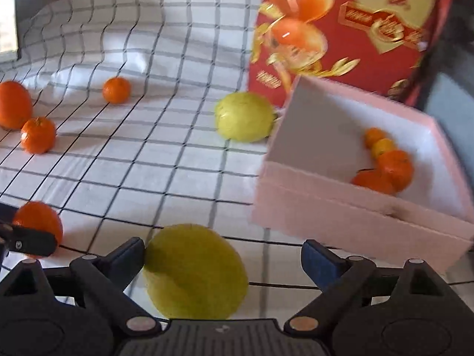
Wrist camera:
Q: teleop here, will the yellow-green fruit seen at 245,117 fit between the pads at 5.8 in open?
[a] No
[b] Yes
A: [b] Yes
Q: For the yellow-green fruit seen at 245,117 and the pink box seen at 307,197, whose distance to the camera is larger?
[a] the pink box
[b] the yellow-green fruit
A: [b] the yellow-green fruit
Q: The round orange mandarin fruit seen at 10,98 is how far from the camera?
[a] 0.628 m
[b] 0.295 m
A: [b] 0.295 m
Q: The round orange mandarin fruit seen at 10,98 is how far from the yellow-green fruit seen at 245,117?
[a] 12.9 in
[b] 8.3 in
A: [a] 12.9 in
